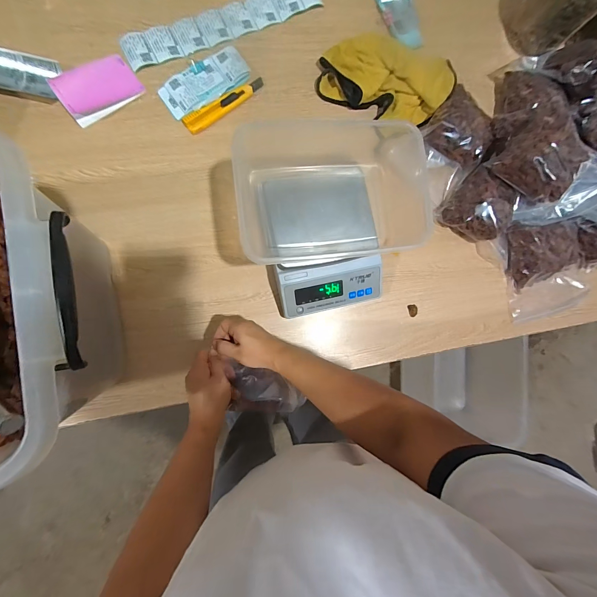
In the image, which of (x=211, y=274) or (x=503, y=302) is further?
(x=503, y=302)

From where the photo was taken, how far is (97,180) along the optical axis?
0.51 m

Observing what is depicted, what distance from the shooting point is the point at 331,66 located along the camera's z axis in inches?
21.74

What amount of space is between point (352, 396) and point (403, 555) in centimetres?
19.8

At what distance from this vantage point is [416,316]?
0.59 m

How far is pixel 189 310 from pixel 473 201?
554mm

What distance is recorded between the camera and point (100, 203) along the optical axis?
0.50m

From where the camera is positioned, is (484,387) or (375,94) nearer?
(375,94)

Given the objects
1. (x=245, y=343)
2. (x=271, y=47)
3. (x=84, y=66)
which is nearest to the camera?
(x=245, y=343)

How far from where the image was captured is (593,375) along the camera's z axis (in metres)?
1.35

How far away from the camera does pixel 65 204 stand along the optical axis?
1.644 feet

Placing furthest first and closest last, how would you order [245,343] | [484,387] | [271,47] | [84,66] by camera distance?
[484,387] → [271,47] → [84,66] → [245,343]

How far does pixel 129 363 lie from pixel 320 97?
59.5 centimetres

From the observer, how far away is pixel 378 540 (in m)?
0.16

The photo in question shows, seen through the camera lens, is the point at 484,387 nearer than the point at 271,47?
No

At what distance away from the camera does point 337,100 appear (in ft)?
1.87

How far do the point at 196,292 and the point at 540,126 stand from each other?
0.65 meters

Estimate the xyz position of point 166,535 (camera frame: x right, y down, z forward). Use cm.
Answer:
(-13.5, 24.2, 30.7)

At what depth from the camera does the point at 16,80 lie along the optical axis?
49.4 centimetres

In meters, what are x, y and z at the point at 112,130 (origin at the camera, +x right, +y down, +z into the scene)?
(-0.321, -0.291, 0.520)

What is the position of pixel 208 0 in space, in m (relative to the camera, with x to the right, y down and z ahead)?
(-0.168, -0.556, 0.560)

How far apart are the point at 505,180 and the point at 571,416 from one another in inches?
57.16

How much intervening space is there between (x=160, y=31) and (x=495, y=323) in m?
0.83
